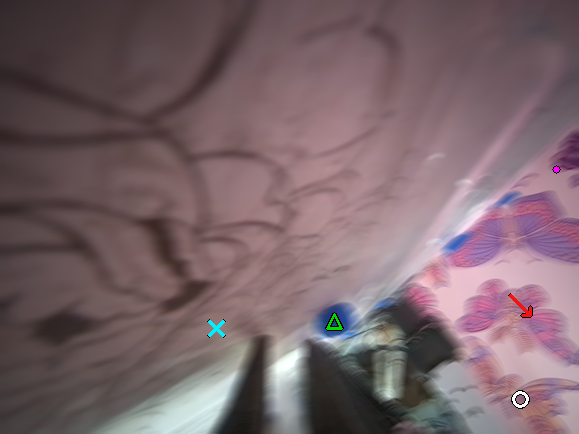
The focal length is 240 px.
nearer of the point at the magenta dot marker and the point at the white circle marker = point at the magenta dot marker
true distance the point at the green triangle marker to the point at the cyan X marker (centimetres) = 9.3
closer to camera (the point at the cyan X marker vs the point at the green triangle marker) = point at the cyan X marker
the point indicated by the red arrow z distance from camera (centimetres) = 57.9
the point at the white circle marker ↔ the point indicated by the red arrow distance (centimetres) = 21.6
